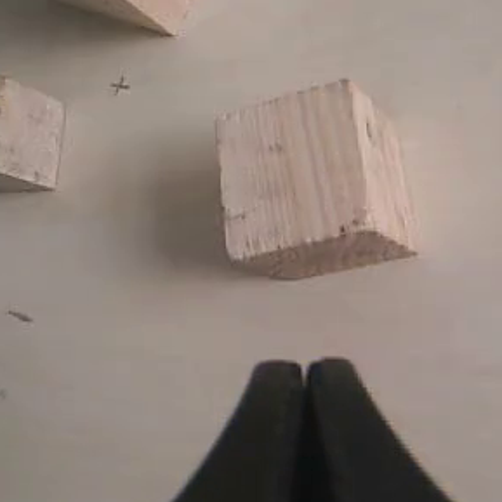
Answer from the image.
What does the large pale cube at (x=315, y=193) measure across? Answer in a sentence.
A grasp on the large pale cube at (x=315, y=193) requires a jaw opening of about 65 mm.

